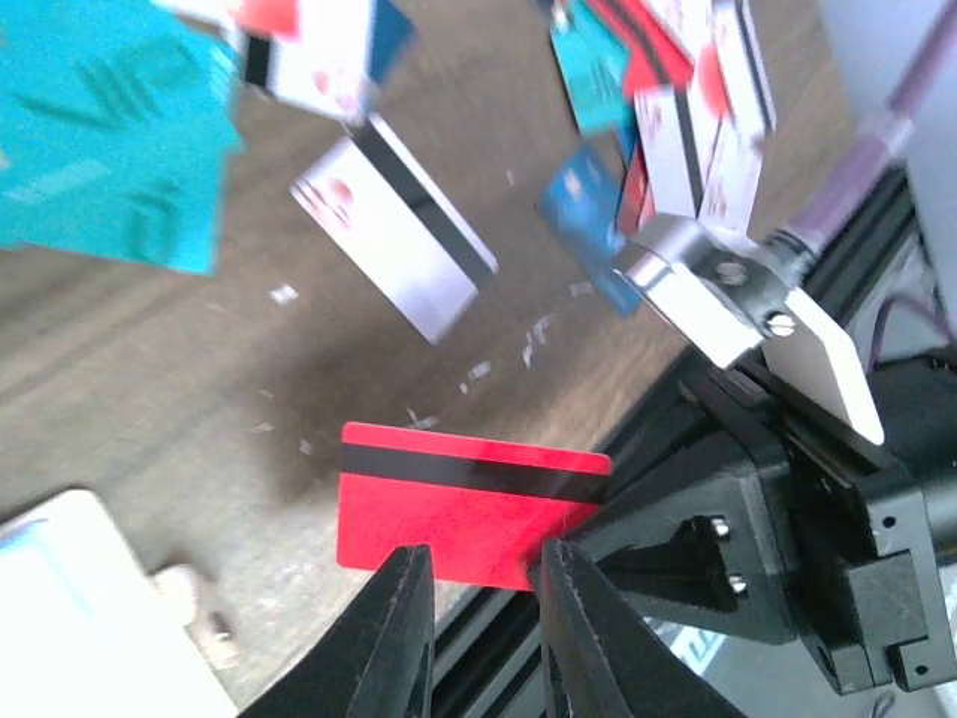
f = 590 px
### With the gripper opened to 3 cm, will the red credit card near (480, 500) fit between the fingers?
no

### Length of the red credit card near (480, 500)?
about 7.6 cm

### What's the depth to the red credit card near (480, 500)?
about 18.5 cm

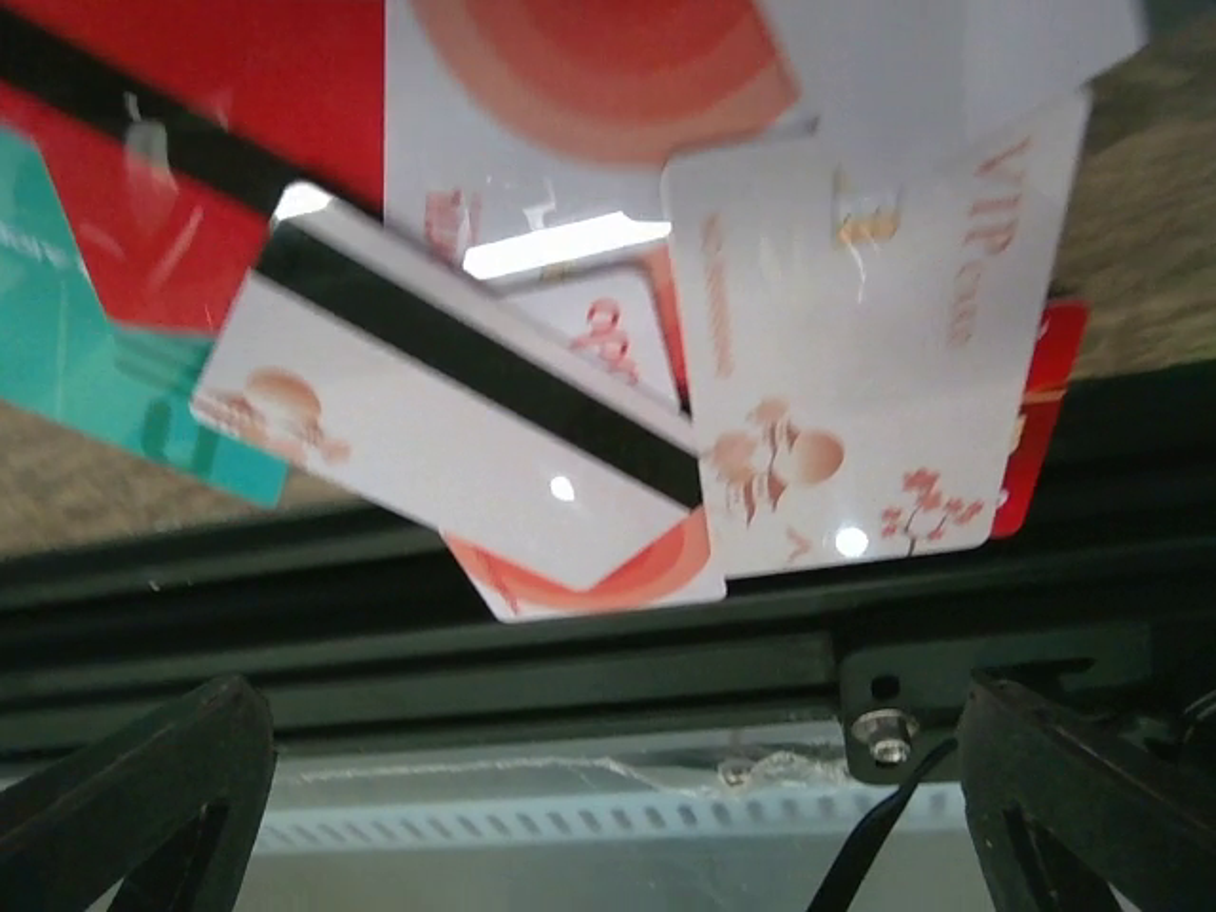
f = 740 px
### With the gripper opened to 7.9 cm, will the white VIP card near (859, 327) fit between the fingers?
yes

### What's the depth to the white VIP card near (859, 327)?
about 11.4 cm

